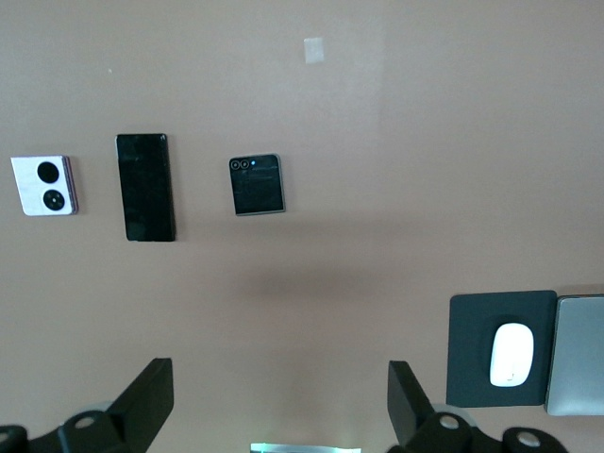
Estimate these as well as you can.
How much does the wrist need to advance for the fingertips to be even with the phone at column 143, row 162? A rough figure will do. 0.37 meters in the pointing direction.
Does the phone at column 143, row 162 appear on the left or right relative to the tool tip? Left, that's it.
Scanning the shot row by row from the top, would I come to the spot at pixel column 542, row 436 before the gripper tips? No.
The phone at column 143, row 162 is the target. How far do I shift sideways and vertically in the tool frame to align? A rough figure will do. It's 0.22 meters to the left and 0.13 meters up in the gripper's frame.
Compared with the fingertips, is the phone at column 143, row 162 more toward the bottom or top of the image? The phone at column 143, row 162 is nearer the top of the image than the fingertips.
